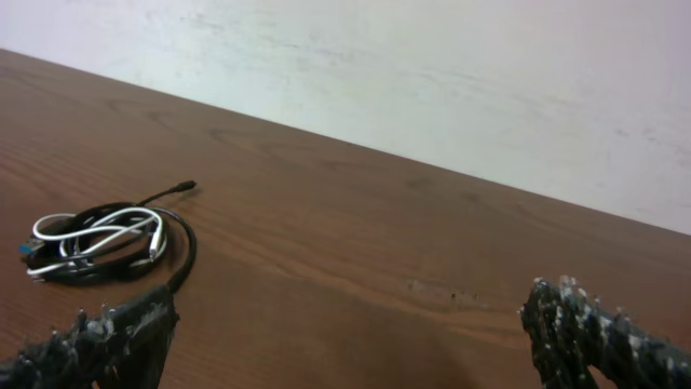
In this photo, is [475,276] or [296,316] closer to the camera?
[296,316]

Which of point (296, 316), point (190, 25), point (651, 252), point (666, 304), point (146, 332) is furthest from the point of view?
point (190, 25)

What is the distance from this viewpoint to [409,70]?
1.811 feet

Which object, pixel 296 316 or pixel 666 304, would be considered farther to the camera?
pixel 666 304

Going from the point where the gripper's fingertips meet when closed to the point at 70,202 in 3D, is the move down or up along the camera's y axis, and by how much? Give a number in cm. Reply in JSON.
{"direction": "up", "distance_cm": 2.4}

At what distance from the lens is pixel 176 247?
33.8cm

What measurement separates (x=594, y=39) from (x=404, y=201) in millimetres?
342

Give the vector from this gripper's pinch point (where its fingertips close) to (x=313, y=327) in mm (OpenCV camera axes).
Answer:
(-24, 77, 196)

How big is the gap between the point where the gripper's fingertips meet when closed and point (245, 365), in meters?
0.195

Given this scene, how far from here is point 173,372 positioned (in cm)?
23.9

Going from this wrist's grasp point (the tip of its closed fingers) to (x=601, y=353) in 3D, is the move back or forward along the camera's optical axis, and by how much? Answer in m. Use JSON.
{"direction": "back", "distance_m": 0.027}

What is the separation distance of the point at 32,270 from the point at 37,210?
105 millimetres

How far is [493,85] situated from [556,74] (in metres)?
0.085

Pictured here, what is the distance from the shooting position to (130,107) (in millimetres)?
593

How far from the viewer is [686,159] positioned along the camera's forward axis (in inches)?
20.29

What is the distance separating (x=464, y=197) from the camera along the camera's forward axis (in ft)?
1.754

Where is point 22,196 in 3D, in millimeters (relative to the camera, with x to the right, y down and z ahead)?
(-333, 3, 361)

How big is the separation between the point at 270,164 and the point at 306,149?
0.085 m

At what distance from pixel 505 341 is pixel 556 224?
0.911 feet

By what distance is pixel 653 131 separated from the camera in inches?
20.02

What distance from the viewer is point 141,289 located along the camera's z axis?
292 millimetres

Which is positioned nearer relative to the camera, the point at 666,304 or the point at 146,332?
the point at 146,332

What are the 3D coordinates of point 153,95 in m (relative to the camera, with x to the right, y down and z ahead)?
(-0.354, -0.182, 0.654)

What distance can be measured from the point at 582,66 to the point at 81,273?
0.638 meters

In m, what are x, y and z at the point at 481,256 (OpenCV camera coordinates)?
(0.164, 0.075, 0.413)

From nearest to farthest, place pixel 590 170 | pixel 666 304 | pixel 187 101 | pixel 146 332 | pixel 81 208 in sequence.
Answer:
pixel 146 332 → pixel 81 208 → pixel 666 304 → pixel 590 170 → pixel 187 101

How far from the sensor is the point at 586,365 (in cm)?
7.2
